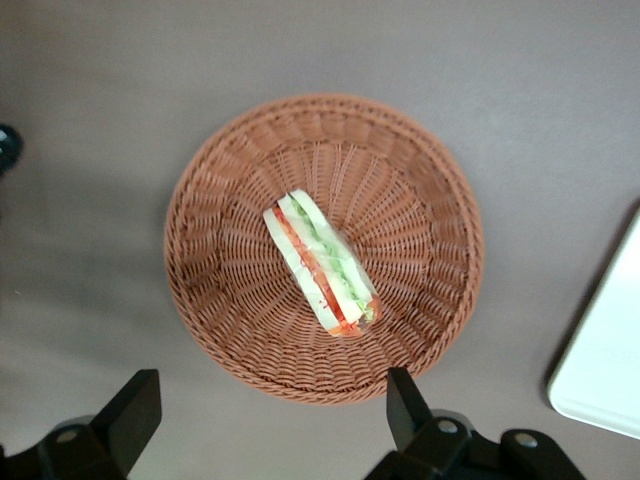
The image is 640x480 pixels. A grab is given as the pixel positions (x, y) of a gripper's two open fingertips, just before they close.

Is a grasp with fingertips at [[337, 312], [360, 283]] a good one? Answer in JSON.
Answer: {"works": false, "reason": "too_narrow"}

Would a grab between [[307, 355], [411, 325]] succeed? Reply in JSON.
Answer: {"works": false, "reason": "slips"}

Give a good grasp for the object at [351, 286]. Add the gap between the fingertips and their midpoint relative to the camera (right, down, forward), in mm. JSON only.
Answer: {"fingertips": [[297, 325], [387, 261]], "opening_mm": 89, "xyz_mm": [15, 38, 307]}

